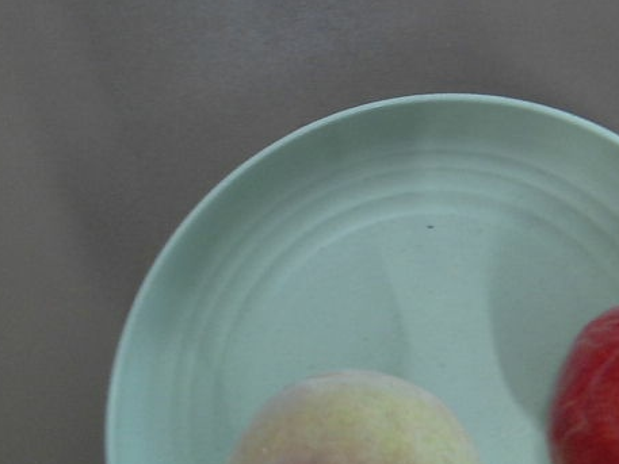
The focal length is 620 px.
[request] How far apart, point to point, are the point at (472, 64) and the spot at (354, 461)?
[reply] ~0.161 m
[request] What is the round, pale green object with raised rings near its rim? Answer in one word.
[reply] Plate
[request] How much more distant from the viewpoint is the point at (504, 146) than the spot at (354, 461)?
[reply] ~0.072 m
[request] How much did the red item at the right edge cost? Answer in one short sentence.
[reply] I can't tell its price from the photo.
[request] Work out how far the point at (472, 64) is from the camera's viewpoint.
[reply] ~0.245 m
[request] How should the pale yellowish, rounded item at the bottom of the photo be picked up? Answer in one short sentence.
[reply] Grip it gently around its sides, in case it is soft and bruises easily.
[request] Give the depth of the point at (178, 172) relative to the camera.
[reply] ~0.251 m
